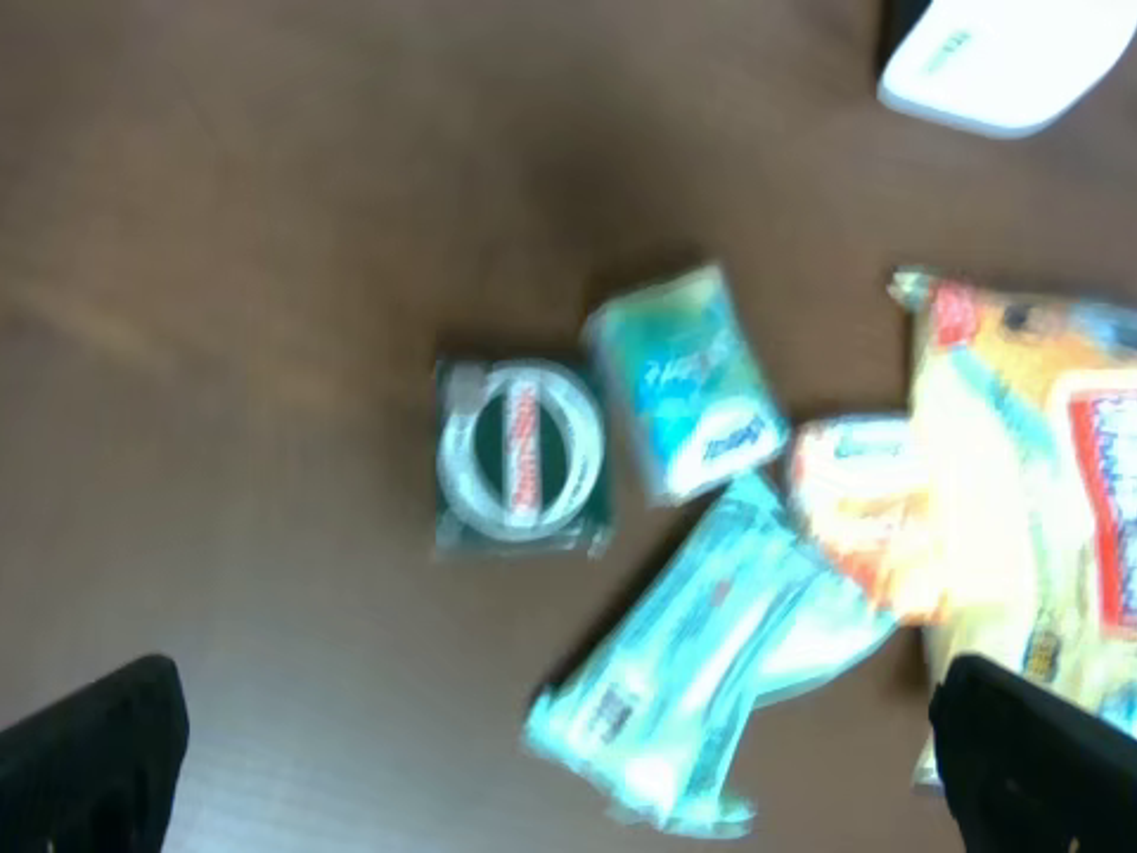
The longest measurement of the snack bag at pixel x=669, y=342 is around 2.9 inches.
Measured from the camera, the snack bag at pixel x=669, y=342 is 10.6 inches away.
The range from the camera to the dark green ointment box at pixel x=519, y=460 is 10.4 inches.
